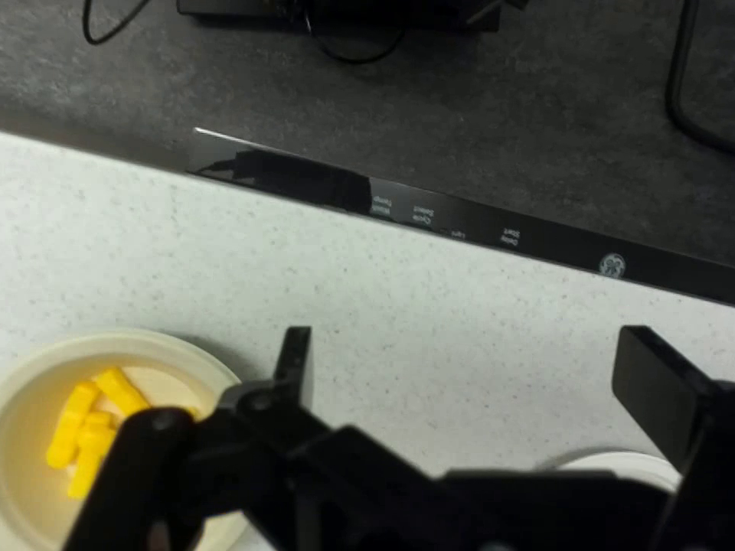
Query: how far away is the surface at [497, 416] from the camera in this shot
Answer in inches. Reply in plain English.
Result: The distance between the camera and the surface at [497, 416] comes out to 14.8 inches.
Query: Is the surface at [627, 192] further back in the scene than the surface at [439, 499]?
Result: yes
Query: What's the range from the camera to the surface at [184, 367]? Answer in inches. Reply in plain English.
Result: The distance from the camera to the surface at [184, 367] is 11.4 inches.
